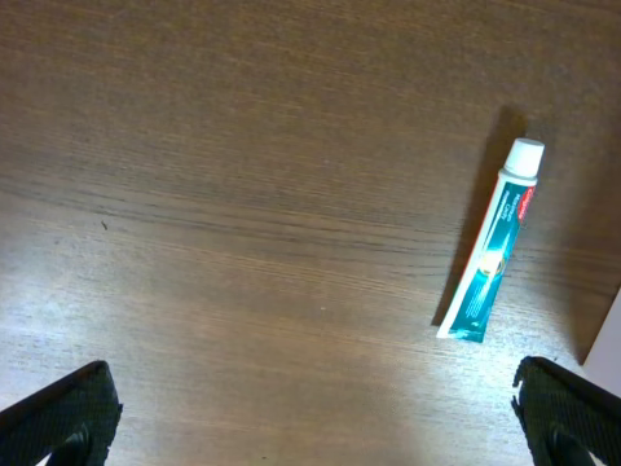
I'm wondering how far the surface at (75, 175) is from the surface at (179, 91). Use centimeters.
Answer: It's about 8.8 cm.
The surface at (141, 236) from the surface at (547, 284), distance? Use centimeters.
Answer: They're about 27.8 cm apart.
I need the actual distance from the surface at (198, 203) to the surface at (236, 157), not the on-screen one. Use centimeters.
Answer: Close to 4.0 cm.
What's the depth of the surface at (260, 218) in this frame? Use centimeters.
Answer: I'd say 27.2 cm.
